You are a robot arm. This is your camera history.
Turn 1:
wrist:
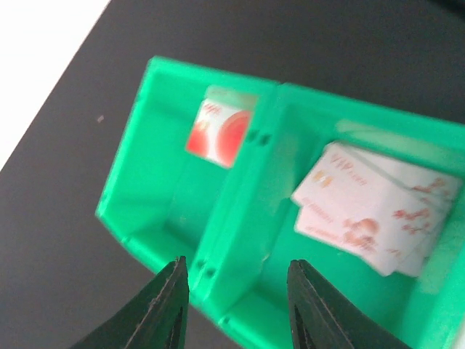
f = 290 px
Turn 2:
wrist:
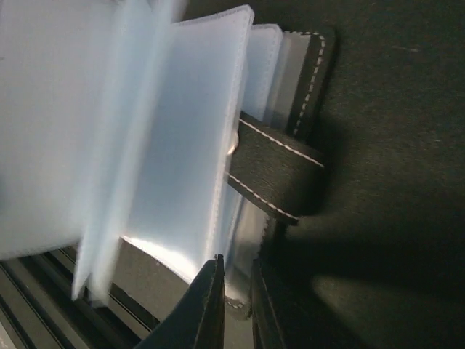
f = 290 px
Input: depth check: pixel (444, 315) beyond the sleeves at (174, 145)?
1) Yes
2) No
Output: 2
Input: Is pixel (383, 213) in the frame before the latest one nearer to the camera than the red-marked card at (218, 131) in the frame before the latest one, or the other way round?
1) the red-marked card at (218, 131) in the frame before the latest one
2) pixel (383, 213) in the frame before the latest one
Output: 2
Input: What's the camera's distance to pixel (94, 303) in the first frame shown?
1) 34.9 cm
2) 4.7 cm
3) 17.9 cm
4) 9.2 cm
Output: 1
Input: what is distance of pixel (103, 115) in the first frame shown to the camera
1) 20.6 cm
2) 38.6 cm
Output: 2
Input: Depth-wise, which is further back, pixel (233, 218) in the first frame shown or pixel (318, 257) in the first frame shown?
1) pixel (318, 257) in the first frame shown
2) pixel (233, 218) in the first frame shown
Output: 1
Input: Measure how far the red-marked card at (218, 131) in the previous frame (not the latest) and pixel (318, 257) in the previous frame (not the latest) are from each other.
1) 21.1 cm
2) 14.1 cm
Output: 2
